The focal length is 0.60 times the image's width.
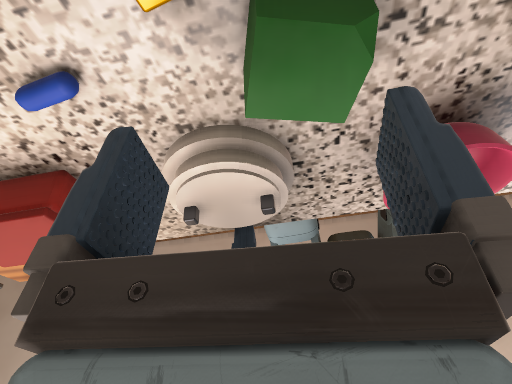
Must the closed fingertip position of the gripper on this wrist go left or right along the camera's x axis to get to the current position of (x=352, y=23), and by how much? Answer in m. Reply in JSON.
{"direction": "right", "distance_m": 0.036}

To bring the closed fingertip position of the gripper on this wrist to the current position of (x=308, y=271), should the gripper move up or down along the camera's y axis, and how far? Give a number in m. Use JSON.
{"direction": "down", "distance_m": 0.036}

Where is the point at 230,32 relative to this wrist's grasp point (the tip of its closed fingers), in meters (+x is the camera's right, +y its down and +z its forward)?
(-0.015, -0.063, 0.031)

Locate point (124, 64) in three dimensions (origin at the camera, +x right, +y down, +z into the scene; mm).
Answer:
(-73, -71, 174)

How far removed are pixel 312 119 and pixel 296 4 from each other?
53 millimetres

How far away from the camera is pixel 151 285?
68mm

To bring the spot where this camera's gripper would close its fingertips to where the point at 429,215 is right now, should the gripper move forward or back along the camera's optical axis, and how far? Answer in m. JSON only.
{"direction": "back", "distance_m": 0.049}

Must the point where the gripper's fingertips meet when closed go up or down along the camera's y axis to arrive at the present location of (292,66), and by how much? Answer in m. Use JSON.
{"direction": "up", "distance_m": 0.034}

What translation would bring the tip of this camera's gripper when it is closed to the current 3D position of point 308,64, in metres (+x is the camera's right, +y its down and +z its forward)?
(0.021, -0.035, 0.004)

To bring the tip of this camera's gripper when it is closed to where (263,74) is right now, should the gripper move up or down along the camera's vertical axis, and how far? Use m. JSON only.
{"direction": "up", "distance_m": 0.032}

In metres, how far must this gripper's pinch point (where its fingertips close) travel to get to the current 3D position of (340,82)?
0.049

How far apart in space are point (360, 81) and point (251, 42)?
52 mm

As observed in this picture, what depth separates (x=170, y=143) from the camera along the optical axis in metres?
0.228

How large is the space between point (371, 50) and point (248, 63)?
0.177ft

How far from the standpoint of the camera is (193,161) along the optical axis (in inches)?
8.49

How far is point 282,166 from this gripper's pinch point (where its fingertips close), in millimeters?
106

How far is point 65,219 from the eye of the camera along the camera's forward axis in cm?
9.5

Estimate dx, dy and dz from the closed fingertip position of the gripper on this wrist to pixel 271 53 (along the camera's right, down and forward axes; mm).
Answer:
(5, -38, -1)

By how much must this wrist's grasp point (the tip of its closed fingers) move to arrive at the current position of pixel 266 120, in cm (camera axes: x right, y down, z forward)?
(0.5, -2.9, 8.3)

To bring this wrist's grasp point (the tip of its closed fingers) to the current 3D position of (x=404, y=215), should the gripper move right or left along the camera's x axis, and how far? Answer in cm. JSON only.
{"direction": "right", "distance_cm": 4.7}
